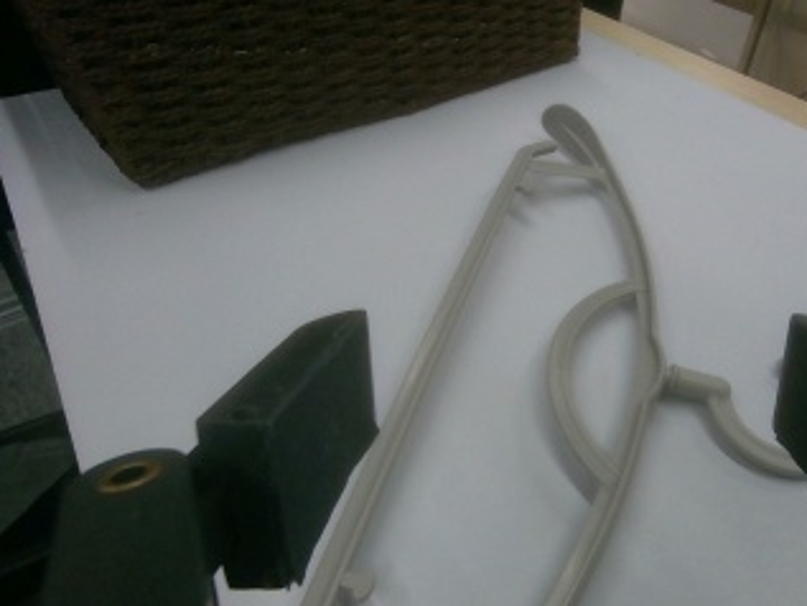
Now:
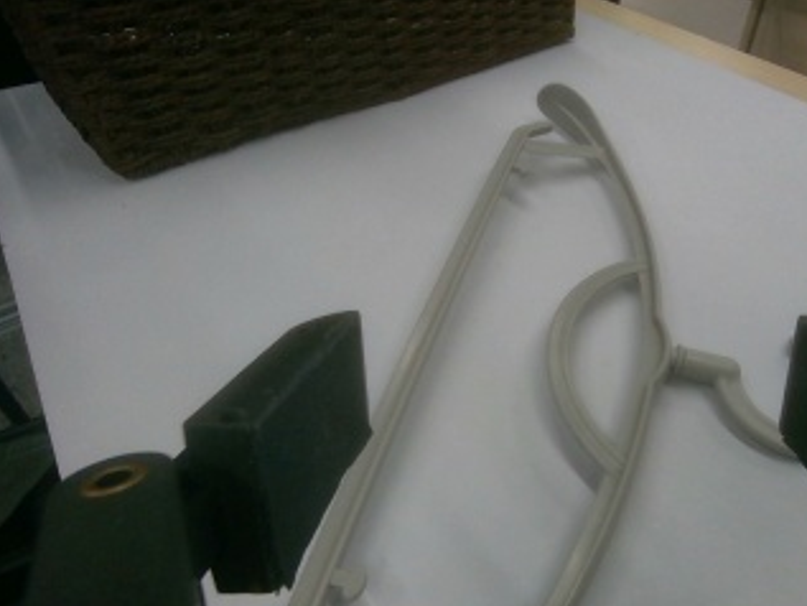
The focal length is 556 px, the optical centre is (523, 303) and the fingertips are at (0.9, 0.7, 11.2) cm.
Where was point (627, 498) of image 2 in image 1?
[622, 510]
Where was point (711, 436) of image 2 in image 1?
[703, 453]
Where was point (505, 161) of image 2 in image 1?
[510, 180]
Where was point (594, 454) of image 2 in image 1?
[590, 467]
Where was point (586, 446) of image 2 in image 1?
[583, 460]
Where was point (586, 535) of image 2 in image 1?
[582, 545]
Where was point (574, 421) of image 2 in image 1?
[571, 435]
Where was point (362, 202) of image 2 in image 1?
[370, 216]
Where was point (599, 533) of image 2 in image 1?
[594, 542]
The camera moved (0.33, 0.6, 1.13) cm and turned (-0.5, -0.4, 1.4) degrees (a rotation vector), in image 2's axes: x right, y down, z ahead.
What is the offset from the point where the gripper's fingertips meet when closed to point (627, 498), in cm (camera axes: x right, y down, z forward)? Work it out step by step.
In image 1: (622, 510)
Lens distortion: small
Without the rotation = (622, 510) rotated by (0.5, 0.4, -1.4) degrees = (631, 502)
Disparity in x = 631 - 627 = 4 px, too small to triangulate
Estimated depth ≈ 19.9 cm
Right of the camera = (x - centre x) × depth / focal length = (627 - 523) × 19.9 / 556 = 3.7 cm
Down from the camera = (y - centre y) × depth / focal length = (498 - 303) × 19.9 / 556 = 7.0 cm
Offset = (right, down, depth) - fingertips = (3.7, 7.0, 19.9) - (0.9, 0.7, 11.2) = (2.8, 6.3, 8.7) cm
Between the fingers? no
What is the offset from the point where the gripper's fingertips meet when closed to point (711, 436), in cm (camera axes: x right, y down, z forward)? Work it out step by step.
In image 1: (703, 453)
Lens distortion: small
Without the rotation = (703, 453) rotated by (0.5, 0.4, -1.4) degrees = (710, 444)
Disparity in y = 444 - 436 = 8 px, too small to triangulate
Estimated depth ≈ 21.8 cm
Right of the camera = (x - centre x) × depth / focal length = (711 - 523) × 21.8 / 556 = 7.4 cm
Down from the camera = (y - centre y) × depth / focal length = (436 - 303) × 21.8 / 556 = 5.2 cm
Offset = (right, down, depth) - fingertips = (7.4, 5.2, 21.8) - (0.9, 0.7, 11.2) = (6.5, 4.5, 10.6) cm
Between the fingers? no
